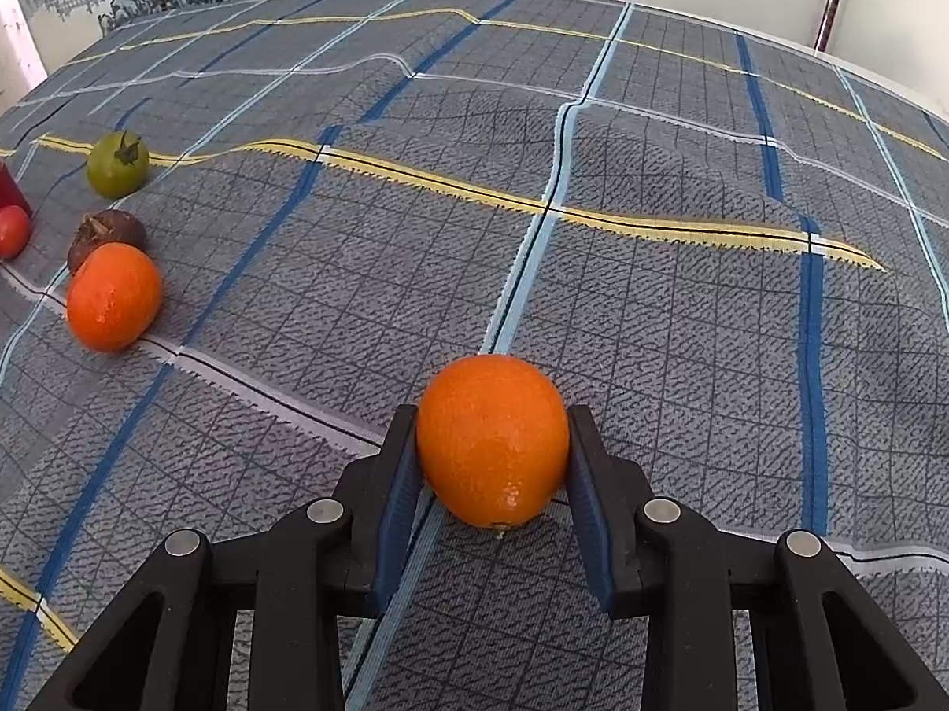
Which way, left or right in the camera's view, would the green fruit at 118,163 move if kicked on the side turned toward the orange at 494,443?
Options: right | left
left
Which has less clearance from the photo's top edge, the green fruit at 118,163 or the orange at 494,443?
Options: the orange | the green fruit
the green fruit
Which fits the blank to make this true, closer to or farther from: 'the orange at 494,443 is ___ the camera than the green fruit at 118,163'?
Options: closer to | farther from
closer to
Scanning the photo from the right edge inward, does the green fruit at 118,163 show up earlier than the orange at 494,443?
Options: yes | no
no
Suppose we store range-from-camera for the green fruit at 118,163 and the orange at 494,443. Which gets the minimum of the two ranges, the green fruit at 118,163 or the orange at 494,443?
Options: the green fruit | the orange
the orange
